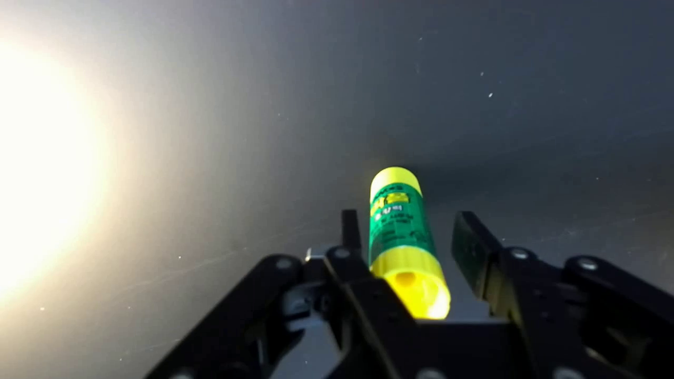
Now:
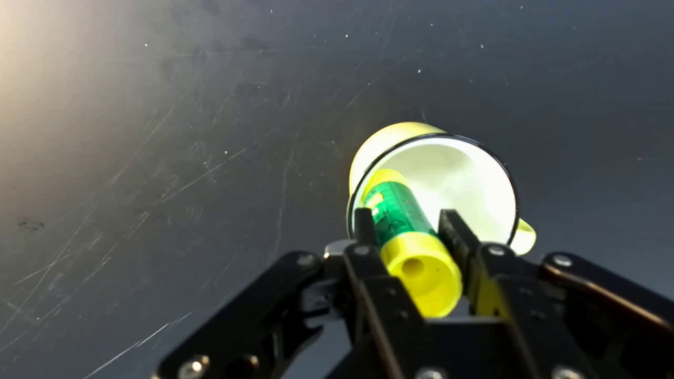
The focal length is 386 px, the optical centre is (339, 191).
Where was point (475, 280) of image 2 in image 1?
on the gripper
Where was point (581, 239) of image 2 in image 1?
out of view
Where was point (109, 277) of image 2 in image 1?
out of view
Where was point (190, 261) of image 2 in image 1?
out of view
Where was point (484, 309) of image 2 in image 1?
on the gripper
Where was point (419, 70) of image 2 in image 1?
out of view
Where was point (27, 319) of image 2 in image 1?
out of view
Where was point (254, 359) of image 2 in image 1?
on the gripper
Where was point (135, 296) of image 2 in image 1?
out of view
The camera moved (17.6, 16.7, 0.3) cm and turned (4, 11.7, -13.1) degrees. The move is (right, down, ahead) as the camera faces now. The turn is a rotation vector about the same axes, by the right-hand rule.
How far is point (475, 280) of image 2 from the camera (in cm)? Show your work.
In image 1: it moves with the camera, so can't triangulate
Depth by eye ≈ 12.8 cm
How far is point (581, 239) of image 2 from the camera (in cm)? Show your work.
In image 1: out of view, so can't triangulate
Depth by eye ≈ 31.7 cm
